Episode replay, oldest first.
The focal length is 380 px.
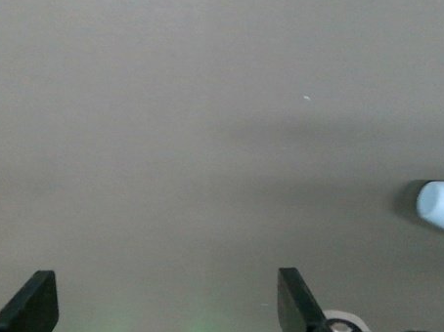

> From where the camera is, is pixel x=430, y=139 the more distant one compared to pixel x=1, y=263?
Nope.
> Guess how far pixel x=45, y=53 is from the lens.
Around 501 millimetres.
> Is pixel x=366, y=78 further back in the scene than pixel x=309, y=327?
Yep.
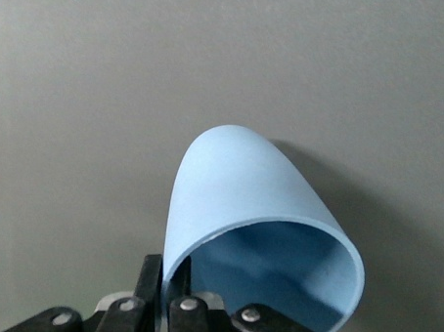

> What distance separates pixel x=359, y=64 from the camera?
Around 204 millimetres.
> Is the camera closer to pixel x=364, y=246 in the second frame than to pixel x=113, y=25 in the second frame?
Yep.
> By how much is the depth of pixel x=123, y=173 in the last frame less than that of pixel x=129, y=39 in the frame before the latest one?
172 millimetres.
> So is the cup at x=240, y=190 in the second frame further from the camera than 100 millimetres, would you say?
Yep.
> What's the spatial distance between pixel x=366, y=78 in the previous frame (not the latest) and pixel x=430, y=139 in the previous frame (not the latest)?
Around 127 millimetres.
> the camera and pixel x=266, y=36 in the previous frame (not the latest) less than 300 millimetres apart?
Nope.
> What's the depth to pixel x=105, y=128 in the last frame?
Around 330 millimetres.
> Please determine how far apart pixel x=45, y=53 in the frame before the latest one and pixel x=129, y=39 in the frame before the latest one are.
Around 122 millimetres.
